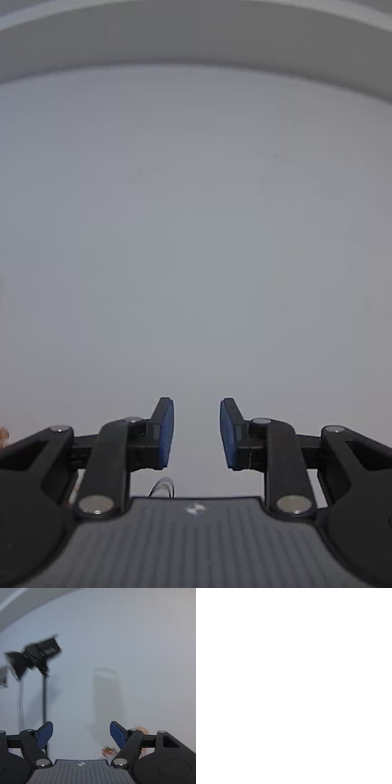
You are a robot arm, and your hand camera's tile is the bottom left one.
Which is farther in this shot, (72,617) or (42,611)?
(42,611)

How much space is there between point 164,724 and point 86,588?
4.397 feet

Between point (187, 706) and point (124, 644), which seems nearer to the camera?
point (187, 706)

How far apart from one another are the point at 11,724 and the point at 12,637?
1145 millimetres

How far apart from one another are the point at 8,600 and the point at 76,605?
0.855 meters

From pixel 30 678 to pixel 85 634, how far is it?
2.335ft

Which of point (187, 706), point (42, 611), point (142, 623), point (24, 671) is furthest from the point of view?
point (42, 611)

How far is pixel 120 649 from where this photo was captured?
2.992 feet

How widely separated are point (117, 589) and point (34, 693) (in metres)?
1.260

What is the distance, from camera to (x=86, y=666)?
1.003m

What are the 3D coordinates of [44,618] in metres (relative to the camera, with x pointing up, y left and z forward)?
(0.737, 0.548, 1.205)

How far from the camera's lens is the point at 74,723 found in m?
1.012

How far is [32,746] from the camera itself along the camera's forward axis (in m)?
0.068

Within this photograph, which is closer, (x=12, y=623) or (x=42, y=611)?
(x=42, y=611)

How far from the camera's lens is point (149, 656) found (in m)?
0.835

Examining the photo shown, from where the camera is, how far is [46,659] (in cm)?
69.1

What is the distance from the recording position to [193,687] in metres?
0.709

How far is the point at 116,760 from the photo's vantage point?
62 millimetres

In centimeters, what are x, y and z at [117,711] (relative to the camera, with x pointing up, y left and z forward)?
(-17.4, -13.3, 89.6)

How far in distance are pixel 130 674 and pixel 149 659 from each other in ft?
0.564

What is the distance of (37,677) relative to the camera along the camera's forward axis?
1.191m

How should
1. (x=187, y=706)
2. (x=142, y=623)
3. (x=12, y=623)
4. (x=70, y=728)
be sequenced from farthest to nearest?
1. (x=12, y=623)
2. (x=70, y=728)
3. (x=142, y=623)
4. (x=187, y=706)

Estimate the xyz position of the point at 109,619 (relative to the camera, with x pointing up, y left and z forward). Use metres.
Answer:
(0.524, -0.102, 0.950)
